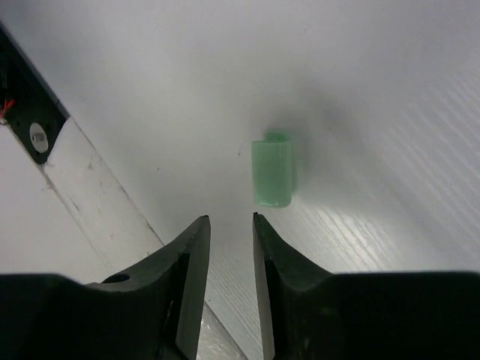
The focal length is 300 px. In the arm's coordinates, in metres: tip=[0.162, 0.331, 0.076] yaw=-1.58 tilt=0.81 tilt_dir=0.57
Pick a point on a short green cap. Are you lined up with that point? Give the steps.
Short green cap: at (271, 174)
Spot straight below the gripper: (262, 202)
Error right in the image ≈ 0.007 m
Error up in the image ≈ 0.018 m
Image right, in the arm's axes = (cos(yaw), sin(yaw)) = (cos(-1.58), sin(-1.58)) = (-0.009, -1.000)
Image up, in the arm's axes = (-sin(yaw), cos(yaw)) = (1.000, -0.009)
Move = error right * image right + error up * image up = 0.007 * (-0.009, -1.000) + 0.018 * (1.000, -0.009) = (0.018, -0.007) m
New position = tip + move = (0.162, 0.331) + (0.018, -0.007) = (0.180, 0.324) m
Length of the move = sqrt(0.018^2 + (-0.007)^2) = 0.019 m
Lined up (within 0.02 m)? 0.019 < 0.02, so yes
